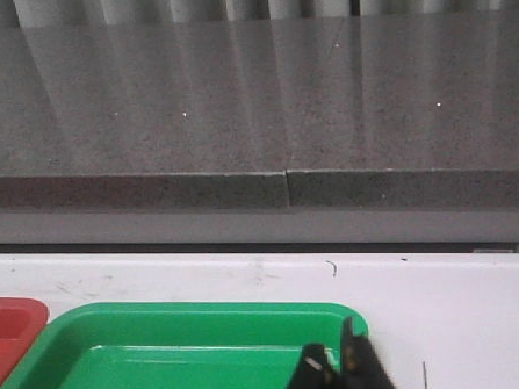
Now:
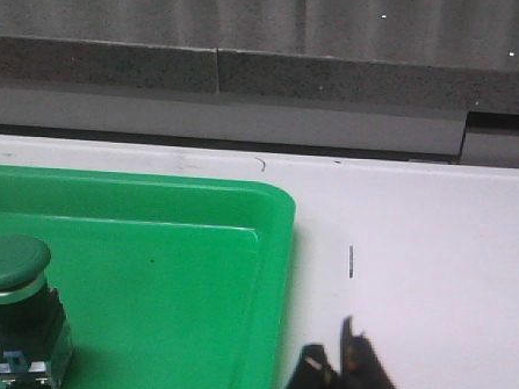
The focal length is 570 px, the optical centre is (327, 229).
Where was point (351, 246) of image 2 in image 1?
[423, 362]
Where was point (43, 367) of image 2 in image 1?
out of view
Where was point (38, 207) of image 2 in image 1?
[141, 338]
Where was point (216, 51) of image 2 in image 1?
[285, 173]
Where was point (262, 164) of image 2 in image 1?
[334, 267]
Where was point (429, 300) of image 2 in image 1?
out of view
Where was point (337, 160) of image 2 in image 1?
[403, 257]
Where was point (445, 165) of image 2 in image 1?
[510, 254]
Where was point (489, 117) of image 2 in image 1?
out of view
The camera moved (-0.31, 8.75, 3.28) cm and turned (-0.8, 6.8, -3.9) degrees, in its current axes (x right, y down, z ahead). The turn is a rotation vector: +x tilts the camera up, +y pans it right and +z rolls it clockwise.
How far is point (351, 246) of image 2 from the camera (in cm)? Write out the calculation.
In image 1: (423, 362)
Lens distortion: small
Without the rotation = (423, 362) rotated by (0.8, -6.8, 3.9) degrees = (346, 356)
Shift in y = 356 - 246 = 110 px
Pixels from centre = 356 - 229 = 127 px
Depth = (focal length × move down - pixels from centre × move ahead) / shift = (570 × 8.75 - 127 × 3.28) / 110 = (4987.5 - 416.56) / 110 = 4570.94 / 110 = 41.6 cm
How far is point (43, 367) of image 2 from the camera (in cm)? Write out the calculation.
In image 1: out of view, so can't triangulate
Depth ≈ 27.4 cm
